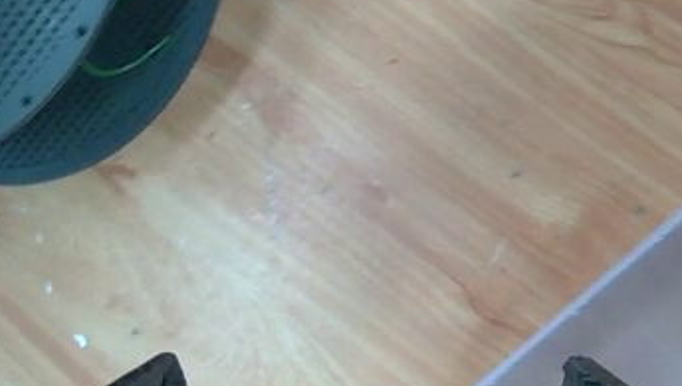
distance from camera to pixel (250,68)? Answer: Pixel (250,68) sits about 13.5 inches away.
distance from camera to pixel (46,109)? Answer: Pixel (46,109) sits about 14.5 inches away.
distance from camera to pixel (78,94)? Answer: Pixel (78,94) sits about 14.3 inches away.
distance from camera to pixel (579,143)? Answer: Pixel (579,143) sits about 12.0 inches away.
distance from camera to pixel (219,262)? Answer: Pixel (219,262) sits about 13.5 inches away.
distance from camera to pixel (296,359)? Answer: Pixel (296,359) sits about 13.1 inches away.
